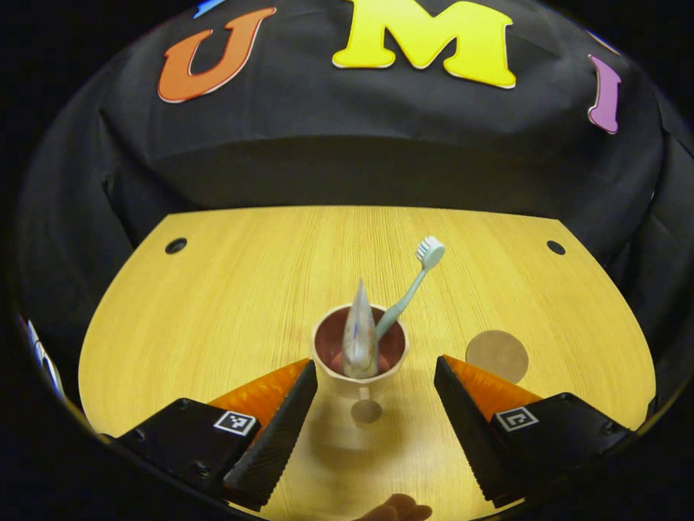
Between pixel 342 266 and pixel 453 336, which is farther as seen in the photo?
pixel 342 266

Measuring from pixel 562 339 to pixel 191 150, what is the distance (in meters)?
0.762

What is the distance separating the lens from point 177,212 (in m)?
0.501

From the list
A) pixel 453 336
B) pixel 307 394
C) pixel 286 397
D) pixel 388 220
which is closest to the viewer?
pixel 286 397

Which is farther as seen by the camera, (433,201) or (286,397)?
(433,201)

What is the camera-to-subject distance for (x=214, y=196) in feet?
1.526

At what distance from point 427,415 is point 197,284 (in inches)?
14.66

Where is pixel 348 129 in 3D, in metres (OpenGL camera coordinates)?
(-0.005, 0.255, -0.356)

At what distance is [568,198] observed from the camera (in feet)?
1.296

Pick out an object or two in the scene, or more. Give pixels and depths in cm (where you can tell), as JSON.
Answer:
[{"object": "pale cup", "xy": [359, 387]}, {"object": "mint toothbrush", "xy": [410, 289]}, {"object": "round brown coaster", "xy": [497, 355], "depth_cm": 22.7}, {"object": "wooden desktop", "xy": [252, 289], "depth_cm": 32.4}, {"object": "toothpaste tube", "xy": [359, 334]}]

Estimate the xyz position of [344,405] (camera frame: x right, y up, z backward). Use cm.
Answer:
(-0.7, -16.4, -20.1)

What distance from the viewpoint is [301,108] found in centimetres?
33.2

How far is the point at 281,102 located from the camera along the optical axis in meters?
0.323

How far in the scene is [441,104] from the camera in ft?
1.005

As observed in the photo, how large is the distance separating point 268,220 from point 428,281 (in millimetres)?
330

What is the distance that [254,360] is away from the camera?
24.0 cm

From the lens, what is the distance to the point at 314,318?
28.9 cm

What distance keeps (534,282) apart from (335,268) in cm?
33.7
